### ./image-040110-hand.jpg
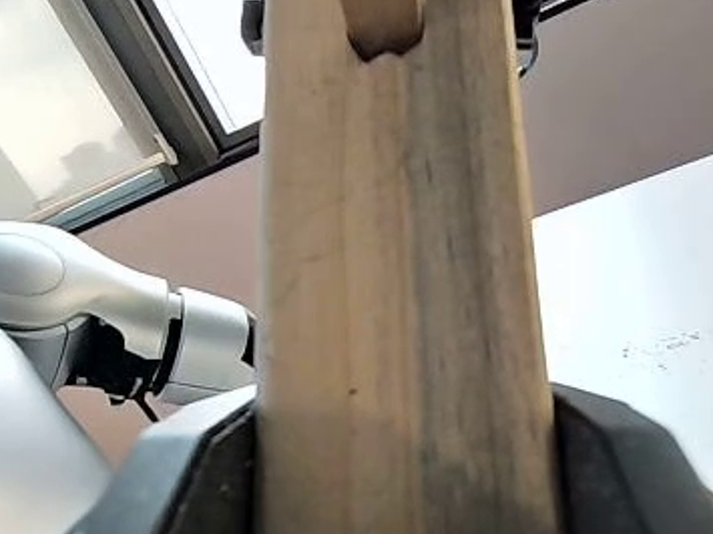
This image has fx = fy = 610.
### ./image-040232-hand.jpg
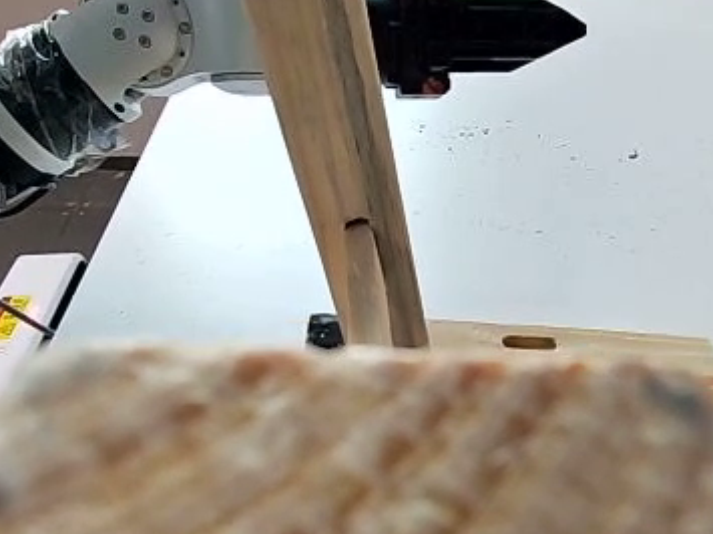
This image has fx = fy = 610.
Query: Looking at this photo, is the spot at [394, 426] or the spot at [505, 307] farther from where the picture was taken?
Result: spot at [505, 307]
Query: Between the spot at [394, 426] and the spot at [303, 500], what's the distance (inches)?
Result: 0.5
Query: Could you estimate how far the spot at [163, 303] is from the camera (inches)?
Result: 15.7
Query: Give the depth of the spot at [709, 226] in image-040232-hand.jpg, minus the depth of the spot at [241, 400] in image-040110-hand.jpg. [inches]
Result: 13.6
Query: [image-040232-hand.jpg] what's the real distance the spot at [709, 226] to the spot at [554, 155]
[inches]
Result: 5.5
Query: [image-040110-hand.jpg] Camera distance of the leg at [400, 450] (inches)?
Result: 3.1
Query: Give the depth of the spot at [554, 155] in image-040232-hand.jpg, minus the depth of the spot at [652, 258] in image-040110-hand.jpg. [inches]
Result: -5.0
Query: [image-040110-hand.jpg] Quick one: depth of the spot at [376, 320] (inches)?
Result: 3.5
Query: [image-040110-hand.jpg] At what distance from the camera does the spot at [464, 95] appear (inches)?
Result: 4.0
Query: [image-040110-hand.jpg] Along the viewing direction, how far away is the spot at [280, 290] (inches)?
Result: 3.9
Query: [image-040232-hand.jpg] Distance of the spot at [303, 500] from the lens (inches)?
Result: 2.5
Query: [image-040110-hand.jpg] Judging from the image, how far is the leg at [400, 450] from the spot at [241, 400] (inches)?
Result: 1.1
